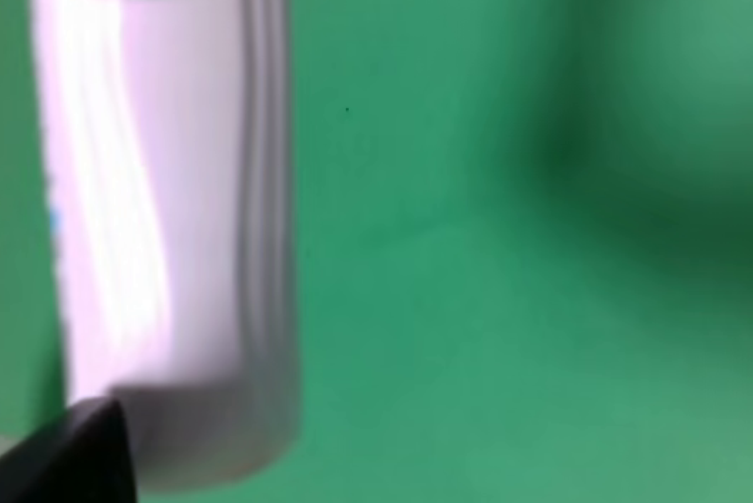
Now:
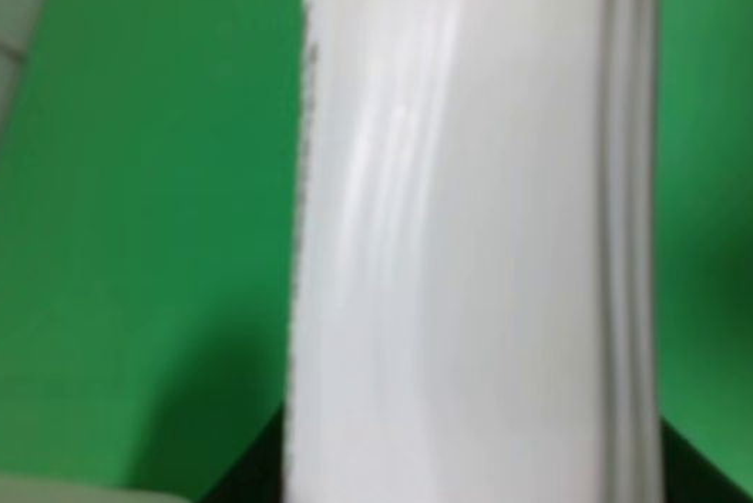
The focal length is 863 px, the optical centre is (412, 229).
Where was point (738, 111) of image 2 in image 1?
out of view
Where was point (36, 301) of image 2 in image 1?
out of view
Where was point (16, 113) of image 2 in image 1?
out of view
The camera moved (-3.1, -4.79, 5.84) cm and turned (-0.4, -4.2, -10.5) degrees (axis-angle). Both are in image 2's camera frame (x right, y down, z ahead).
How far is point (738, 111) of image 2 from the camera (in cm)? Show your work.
Same point in image 1: out of view, so can't triangulate
Depth ≈ 23.0 cm
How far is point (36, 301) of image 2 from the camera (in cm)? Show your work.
Same point in image 1: out of view, so can't triangulate
Depth ≈ 35.1 cm
